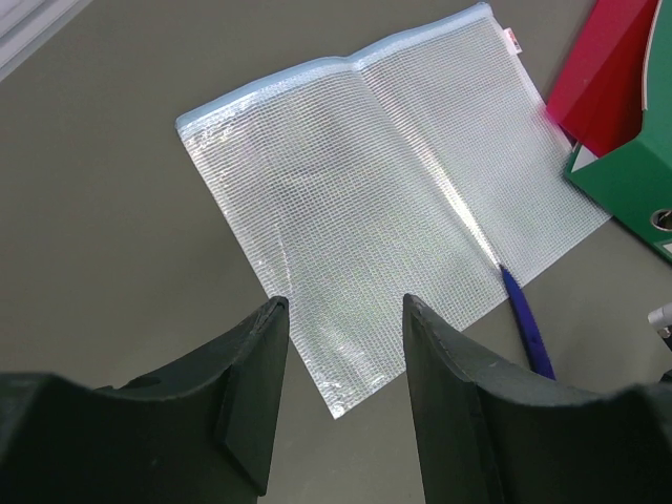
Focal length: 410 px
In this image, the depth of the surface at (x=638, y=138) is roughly 31.0 centimetres.
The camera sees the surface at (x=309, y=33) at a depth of 33.8 centimetres.
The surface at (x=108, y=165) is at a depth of 27.7 centimetres.
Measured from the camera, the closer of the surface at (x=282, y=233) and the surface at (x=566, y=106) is the surface at (x=282, y=233).
